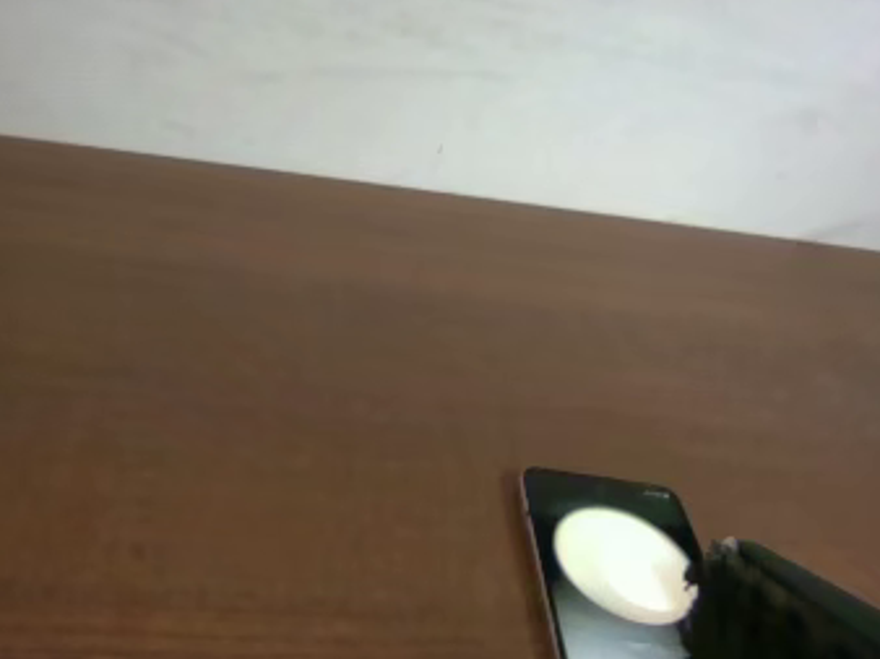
(1) Quick check: fingertips to the phone near <615, 543>, along the approach axis, how far? No need to be exact.
Solution: 19 cm
(2) Whether the phone near <615, 543> is to the gripper's right. Yes or no?
Solution: yes
